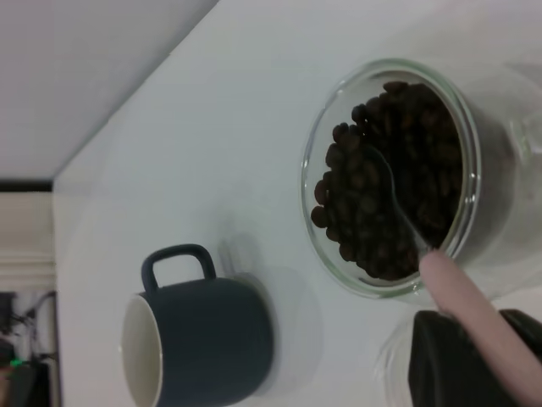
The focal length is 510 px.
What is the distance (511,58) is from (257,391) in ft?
0.939

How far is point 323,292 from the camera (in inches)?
13.02

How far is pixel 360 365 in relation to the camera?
0.304m

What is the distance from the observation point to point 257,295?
15.46 inches

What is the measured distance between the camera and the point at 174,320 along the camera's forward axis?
1.100 ft

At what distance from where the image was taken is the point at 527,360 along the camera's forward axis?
0.352ft

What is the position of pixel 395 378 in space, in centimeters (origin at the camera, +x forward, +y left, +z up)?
(28.2, -7.0, -9.3)

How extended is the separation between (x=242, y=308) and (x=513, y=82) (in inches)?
8.90

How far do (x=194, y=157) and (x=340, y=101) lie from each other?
28.8 cm

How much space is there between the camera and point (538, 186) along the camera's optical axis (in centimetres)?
21.2

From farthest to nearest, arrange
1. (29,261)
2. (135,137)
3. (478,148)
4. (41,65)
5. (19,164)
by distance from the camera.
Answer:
1. (29,261)
2. (19,164)
3. (135,137)
4. (41,65)
5. (478,148)

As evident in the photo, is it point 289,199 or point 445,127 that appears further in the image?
point 289,199

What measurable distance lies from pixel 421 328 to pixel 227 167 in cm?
32.7

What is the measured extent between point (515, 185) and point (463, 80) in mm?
71

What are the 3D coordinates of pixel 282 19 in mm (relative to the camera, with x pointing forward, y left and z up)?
(372, -11, 135)

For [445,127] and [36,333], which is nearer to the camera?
[445,127]

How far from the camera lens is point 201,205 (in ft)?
1.540

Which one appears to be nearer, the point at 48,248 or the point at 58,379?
the point at 48,248

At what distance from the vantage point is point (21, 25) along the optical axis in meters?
0.468

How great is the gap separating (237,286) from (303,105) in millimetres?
141

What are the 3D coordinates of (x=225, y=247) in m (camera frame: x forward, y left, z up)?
(0.433, 0.035, -0.033)

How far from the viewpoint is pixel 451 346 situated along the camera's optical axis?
0.104m

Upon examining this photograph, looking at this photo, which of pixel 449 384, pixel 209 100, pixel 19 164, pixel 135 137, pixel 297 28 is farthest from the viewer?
pixel 19 164
